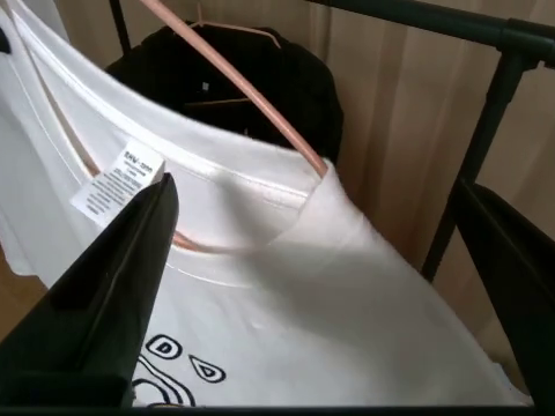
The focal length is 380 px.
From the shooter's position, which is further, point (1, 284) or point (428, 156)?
point (1, 284)

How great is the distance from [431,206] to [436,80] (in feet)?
1.189

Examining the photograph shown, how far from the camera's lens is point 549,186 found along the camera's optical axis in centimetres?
78.5

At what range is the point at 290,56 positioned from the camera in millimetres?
782

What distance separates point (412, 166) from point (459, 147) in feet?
0.474

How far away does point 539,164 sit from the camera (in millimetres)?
775

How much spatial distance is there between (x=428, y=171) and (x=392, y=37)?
0.353 metres

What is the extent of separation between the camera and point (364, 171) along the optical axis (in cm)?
109.4

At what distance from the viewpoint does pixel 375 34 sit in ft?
2.686

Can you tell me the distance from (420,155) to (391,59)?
0.257 metres

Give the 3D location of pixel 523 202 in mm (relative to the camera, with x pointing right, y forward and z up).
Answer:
(573, 844, 12)

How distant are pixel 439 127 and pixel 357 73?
237 millimetres

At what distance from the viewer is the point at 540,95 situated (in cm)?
70.0

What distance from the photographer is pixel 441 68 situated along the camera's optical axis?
2.586ft

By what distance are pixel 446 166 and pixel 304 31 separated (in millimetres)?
485

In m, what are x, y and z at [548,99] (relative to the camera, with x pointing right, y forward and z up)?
(0.525, 0.696, 0.209)

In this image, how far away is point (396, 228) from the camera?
3.820 ft

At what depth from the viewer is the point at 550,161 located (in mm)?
756

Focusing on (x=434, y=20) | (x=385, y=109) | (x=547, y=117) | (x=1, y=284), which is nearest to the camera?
(x=434, y=20)

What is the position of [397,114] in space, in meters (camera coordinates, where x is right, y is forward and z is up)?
(0.299, 0.918, 0.233)

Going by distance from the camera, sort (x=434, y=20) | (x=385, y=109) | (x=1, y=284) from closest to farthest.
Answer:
(x=434, y=20), (x=385, y=109), (x=1, y=284)

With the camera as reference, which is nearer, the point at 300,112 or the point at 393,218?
the point at 300,112

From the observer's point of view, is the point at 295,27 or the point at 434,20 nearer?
the point at 434,20
